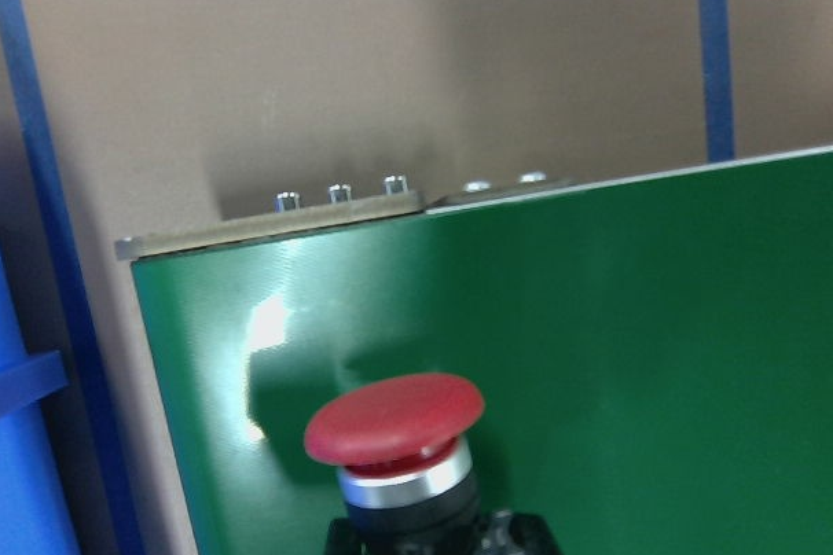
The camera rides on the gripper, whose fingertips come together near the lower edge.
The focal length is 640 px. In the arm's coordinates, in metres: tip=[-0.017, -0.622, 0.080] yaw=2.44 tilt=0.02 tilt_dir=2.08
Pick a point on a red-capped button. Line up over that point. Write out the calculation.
Red-capped button: pixel (391, 419)
Where the gripper would land: (440, 522)
Error right in the picture ≈ -0.013 m
Error up in the picture ≈ 0.039 m
Picture right, in the arm's axes = (cos(yaw), sin(yaw)) = (cos(2.44), sin(2.44)) = (-0.764, 0.645)
Picture up, in the arm's axes = (-sin(yaw), cos(yaw)) = (-0.645, -0.764)
Move = error right · picture right + error up · picture up = -0.013 · (-0.764, 0.645) + 0.039 · (-0.645, -0.764) = (-0.015, -0.038) m
Goal = tip + move = (-0.017, -0.622) + (-0.015, -0.038) = (-0.032, -0.660) m
Length of the move = √((-0.015)² + (-0.038)²) = 0.041 m
Lined up already (within 0.02 m)? 0.041 ≥ 0.02, so no
